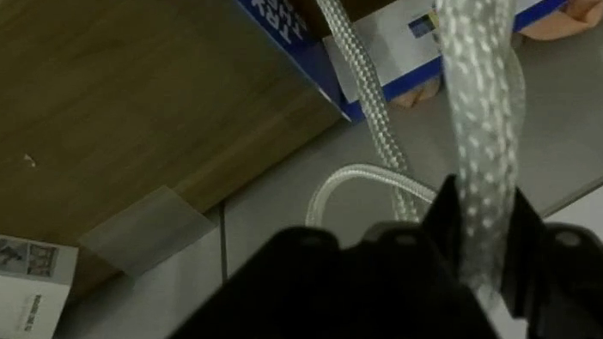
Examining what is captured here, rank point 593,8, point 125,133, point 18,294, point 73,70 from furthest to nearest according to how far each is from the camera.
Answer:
point 18,294 → point 125,133 → point 73,70 → point 593,8

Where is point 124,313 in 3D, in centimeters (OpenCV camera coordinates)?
(-21.6, 17.7, 81.9)

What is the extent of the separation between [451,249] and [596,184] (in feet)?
1.32

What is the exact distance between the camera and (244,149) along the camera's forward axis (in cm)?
74.1

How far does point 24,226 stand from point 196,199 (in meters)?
0.20

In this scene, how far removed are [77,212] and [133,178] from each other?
8.3 centimetres

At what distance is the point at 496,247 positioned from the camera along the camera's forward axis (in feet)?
0.47

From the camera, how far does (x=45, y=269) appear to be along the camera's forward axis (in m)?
0.77

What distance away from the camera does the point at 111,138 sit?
0.71 m

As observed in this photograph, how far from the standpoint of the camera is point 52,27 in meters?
0.61

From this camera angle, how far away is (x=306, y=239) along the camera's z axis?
0.415 feet

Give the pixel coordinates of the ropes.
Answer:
(475, 37)

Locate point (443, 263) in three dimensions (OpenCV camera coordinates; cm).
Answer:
(2.7, 1.8, 11.9)

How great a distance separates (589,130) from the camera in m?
0.52

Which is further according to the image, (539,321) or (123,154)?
(123,154)

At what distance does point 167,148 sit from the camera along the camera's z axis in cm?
72.5

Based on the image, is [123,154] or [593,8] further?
[123,154]

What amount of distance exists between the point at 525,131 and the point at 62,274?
55.0 cm
